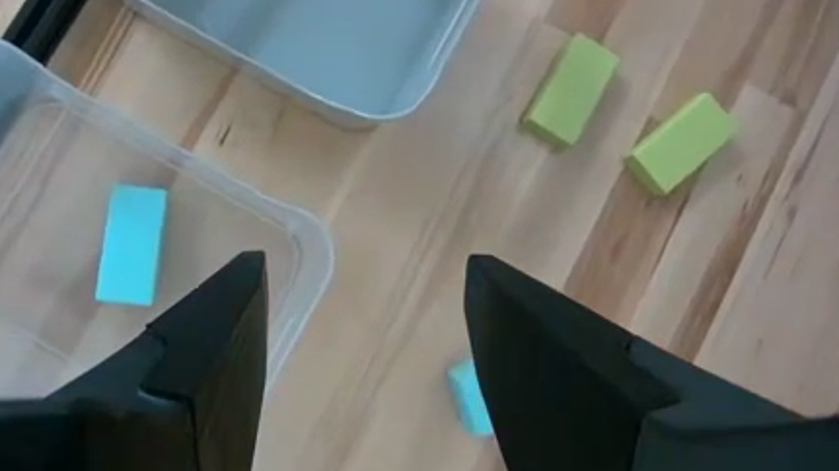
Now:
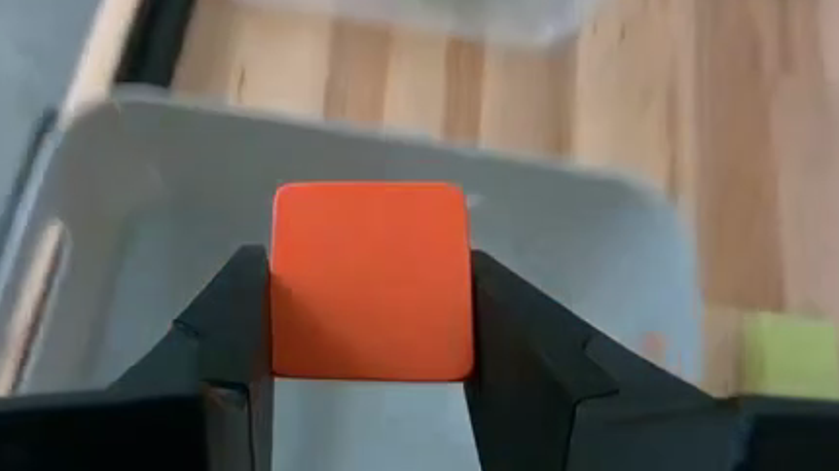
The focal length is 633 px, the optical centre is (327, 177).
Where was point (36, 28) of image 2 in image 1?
out of view
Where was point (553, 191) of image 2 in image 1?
out of view
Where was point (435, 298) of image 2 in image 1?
moved
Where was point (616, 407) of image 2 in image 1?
on the gripper
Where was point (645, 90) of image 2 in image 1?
out of view
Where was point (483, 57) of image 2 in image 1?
out of view
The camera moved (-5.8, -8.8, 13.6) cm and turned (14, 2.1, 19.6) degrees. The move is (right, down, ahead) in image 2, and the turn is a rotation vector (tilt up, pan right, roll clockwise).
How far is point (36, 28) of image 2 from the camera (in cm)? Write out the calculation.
Same point in image 1: out of view, so can't triangulate
Depth by eye ≈ 127.1 cm
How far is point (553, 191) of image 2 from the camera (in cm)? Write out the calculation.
Same point in image 1: out of view, so can't triangulate
Depth by eye ≈ 20.1 cm
